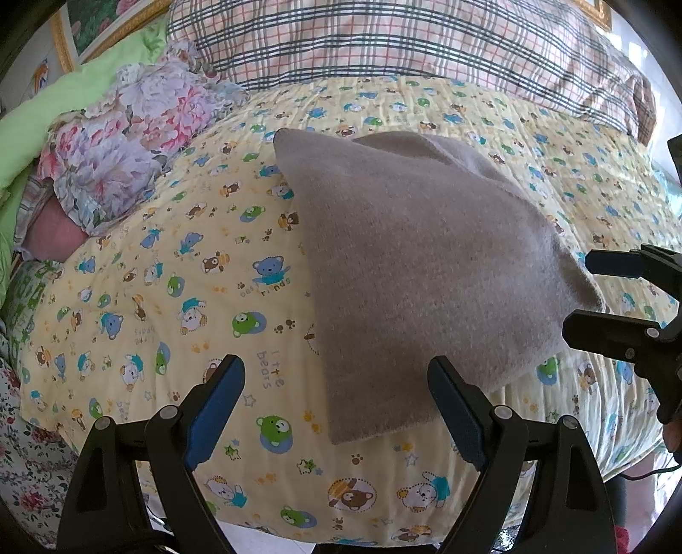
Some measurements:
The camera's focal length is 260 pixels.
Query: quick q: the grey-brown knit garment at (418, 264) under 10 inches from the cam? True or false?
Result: true
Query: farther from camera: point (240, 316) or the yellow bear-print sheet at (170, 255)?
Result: yellow bear-print sheet at (170, 255)
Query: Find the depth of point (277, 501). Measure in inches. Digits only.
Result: 5.3
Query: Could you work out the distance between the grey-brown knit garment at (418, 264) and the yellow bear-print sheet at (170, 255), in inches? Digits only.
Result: 10.2
